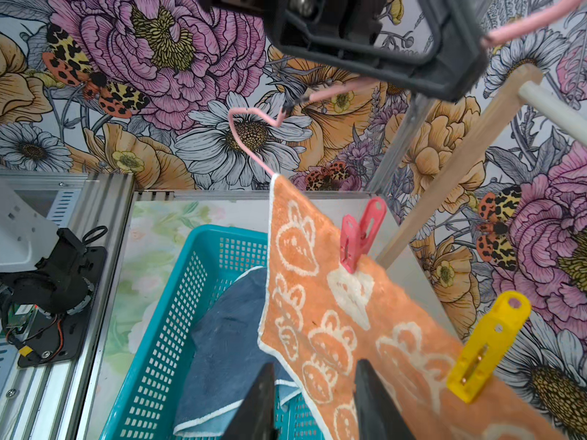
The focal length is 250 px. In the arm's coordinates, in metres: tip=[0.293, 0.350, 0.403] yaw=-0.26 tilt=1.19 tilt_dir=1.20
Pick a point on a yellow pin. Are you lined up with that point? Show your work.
Yellow pin: pixel (484, 347)
Going straight down, the gripper lands at: (254, 434)
Gap right in the image ≈ 0.070 m
Gap up in the image ≈ 0.009 m
Image right, in the arm's axes = (cos(yaw), sin(yaw)) = (cos(-0.26), sin(-0.26)) = (0.966, -0.257)
Image up, in the arm's axes = (-sin(yaw), cos(yaw)) = (0.257, 0.966)
Move = gap right × image right + gap up × image up = 0.070 × (0.966, -0.257) + 0.009 × (0.257, 0.966) = (0.070, -0.009) m
Target = tip + move = (0.293, 0.350) + (0.070, -0.009) = (0.363, 0.341) m
Length of the move = √(0.070² + (-0.009)²) = 0.071 m
Lined up (within 0.02 m)? 0.071 ≥ 0.02, so no
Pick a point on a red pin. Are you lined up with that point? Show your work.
Red pin: pixel (360, 235)
Going straight down, the gripper lands at: (254, 434)
Gap right in the image ≈ 0.028 m
Gap up in the image ≈ 0.073 m
Image right, in the arm's axes = (cos(yaw), sin(yaw)) = (cos(-0.26), sin(-0.26)) = (0.966, -0.257)
Image up, in the arm's axes = (-sin(yaw), cos(yaw)) = (0.257, 0.966)
Move = gap right × image right + gap up × image up = 0.028 × (0.966, -0.257) + 0.073 × (0.257, 0.966) = (0.046, 0.063) m
Target = tip + move = (0.293, 0.350) + (0.046, 0.063) = (0.339, 0.413) m
Length of the move = √(0.046² + 0.063²) = 0.078 m
Lined up (within 0.02 m)? 0.078 ≥ 0.02, so no
